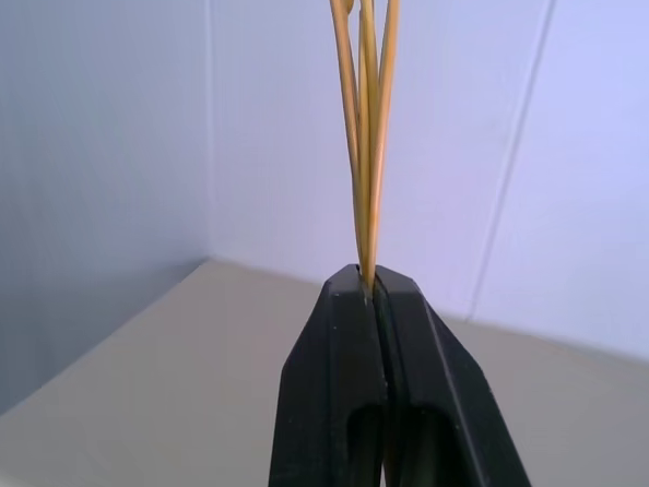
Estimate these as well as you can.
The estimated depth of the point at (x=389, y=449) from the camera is 0.064 metres.
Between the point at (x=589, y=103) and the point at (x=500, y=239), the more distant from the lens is the point at (x=500, y=239).
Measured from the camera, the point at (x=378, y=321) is 0.075 metres away.
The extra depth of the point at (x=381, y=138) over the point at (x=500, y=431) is 0.021 metres.
